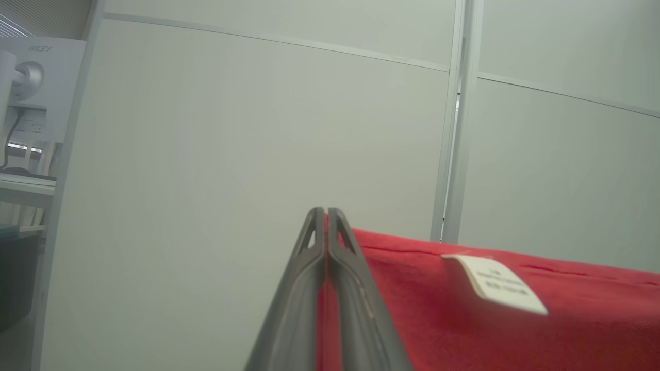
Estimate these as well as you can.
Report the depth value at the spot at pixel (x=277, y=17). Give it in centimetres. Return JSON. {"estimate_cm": 57.2}
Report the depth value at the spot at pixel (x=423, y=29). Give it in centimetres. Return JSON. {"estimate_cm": 62.0}
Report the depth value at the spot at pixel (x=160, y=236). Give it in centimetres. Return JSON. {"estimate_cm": 57.7}
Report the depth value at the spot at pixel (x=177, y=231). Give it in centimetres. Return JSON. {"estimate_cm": 58.1}
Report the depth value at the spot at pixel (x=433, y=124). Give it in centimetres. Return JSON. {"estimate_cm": 63.2}
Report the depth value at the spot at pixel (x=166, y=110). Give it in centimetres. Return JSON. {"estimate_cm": 55.0}
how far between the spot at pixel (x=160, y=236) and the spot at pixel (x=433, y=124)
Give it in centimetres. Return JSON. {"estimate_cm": 70.9}
